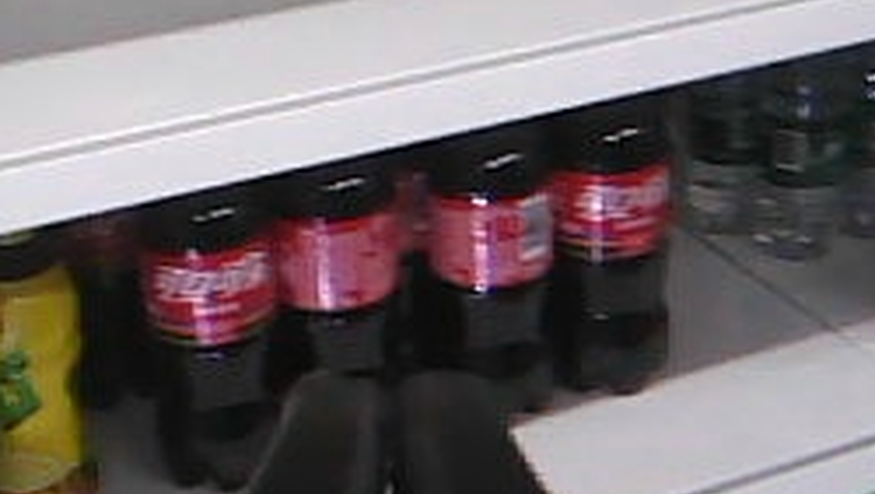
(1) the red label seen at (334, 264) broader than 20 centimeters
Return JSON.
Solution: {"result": false}
